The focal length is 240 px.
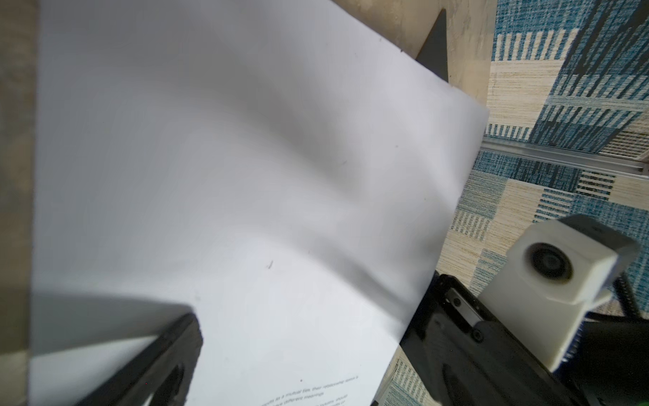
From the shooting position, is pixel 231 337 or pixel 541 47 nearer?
pixel 231 337

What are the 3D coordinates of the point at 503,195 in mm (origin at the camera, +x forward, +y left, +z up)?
(760, -551, 24)

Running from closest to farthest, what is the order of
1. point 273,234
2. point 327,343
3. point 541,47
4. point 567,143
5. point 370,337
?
1. point 273,234
2. point 327,343
3. point 370,337
4. point 541,47
5. point 567,143

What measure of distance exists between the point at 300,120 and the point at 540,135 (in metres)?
0.846

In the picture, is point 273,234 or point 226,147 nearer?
point 226,147

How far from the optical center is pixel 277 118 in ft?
0.278

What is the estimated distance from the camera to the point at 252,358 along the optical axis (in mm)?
115

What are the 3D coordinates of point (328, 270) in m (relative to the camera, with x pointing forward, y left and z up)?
(0.130, -0.002, -0.033)

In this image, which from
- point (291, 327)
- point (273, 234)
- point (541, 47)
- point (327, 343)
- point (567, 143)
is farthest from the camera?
point (567, 143)

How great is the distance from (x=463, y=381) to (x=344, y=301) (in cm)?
8.3

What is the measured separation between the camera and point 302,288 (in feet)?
0.400

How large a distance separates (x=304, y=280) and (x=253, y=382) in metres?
0.055

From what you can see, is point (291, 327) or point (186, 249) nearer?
point (186, 249)

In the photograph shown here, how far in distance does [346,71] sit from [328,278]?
3.80 inches

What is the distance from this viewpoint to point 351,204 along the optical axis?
125mm

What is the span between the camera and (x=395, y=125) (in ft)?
0.428

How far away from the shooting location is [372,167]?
12.6 cm

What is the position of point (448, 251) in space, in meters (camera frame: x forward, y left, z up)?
(0.798, -0.401, -0.146)

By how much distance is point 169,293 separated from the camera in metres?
0.076

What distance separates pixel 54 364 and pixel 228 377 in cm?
6.8

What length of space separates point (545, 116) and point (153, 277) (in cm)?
81.5

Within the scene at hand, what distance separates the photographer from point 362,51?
101mm

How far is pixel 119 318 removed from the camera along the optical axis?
0.066 meters
